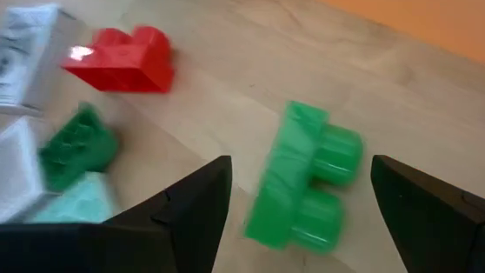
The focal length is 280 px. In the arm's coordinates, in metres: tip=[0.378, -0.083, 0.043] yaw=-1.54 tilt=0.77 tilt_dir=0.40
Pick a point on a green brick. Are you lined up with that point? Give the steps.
Green brick: at (304, 173)
Where the gripper would land if lowered vertically: (309, 171)
Error right in the picture ≈ -0.003 m
Error up in the picture ≈ -0.001 m
Picture right, in the arm's axes = (cos(yaw), sin(yaw)) = (cos(-1.54), sin(-1.54)) = (0.031, -1.000)
Picture up, in the arm's axes = (-sin(yaw), cos(yaw)) = (1.000, 0.031)
Move = error right × picture right + error up × picture up = -0.003 × (0.031, -1.000) + (-0.001) × (1.000, 0.031) = (-0.001, 0.003) m
New position = tip + move = (0.378, -0.083) + (-0.001, 0.003) = (0.377, -0.080) m
Length of the move = √((-0.001)² + 0.003²) = 0.003 m
Lined up (within 0.02 m)? 0.003 < 0.02, so yes
